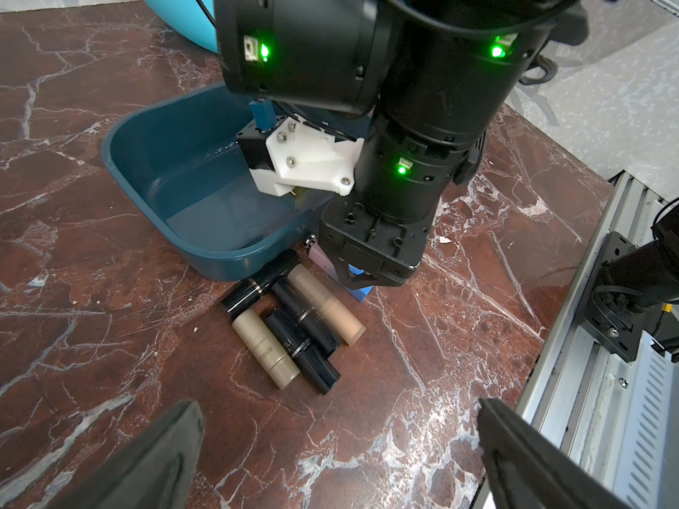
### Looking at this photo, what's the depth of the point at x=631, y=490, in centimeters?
25.9 centimeters

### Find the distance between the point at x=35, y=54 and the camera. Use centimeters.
33.0 centimeters

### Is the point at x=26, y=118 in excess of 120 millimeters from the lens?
yep

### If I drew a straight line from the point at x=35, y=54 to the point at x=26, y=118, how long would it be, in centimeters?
10.6 centimeters

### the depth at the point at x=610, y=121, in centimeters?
54.5 centimeters

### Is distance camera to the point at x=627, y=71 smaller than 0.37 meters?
nope

